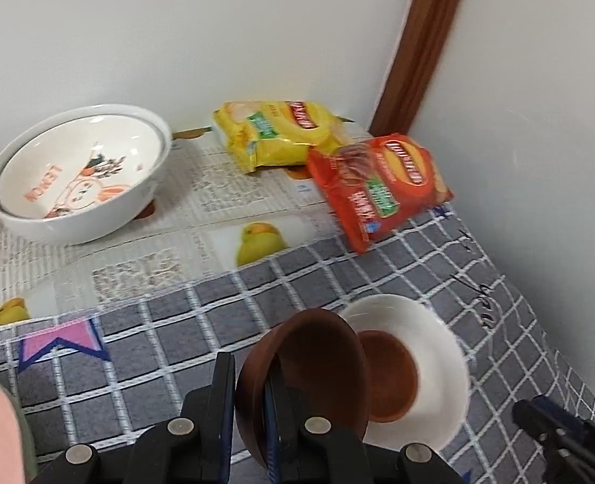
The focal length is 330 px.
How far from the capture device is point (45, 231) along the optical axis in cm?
20.3

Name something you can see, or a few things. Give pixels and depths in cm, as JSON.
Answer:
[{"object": "brown bowl", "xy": [321, 368], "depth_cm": 13.3}]

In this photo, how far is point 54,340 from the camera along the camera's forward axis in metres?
0.195

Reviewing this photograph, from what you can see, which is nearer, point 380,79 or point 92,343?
point 92,343

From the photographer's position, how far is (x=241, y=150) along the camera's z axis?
14.29 inches

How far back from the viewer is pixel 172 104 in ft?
1.267

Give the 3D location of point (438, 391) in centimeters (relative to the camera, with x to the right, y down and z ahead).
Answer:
(11.4, 11.0, 22.0)

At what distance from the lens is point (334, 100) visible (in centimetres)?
53.7

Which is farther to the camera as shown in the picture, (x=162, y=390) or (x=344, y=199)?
(x=344, y=199)

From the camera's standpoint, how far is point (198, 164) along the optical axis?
37.4 centimetres

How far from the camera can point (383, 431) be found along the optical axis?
0.198 m

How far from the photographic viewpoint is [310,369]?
0.133m

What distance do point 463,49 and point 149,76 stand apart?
1.613 ft

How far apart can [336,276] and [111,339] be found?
204 mm

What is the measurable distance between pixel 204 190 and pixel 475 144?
45.4cm

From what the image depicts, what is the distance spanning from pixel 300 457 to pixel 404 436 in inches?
6.82

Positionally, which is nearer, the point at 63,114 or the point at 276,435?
the point at 276,435

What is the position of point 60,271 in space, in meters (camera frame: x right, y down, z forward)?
(-0.206, 0.021, 0.234)
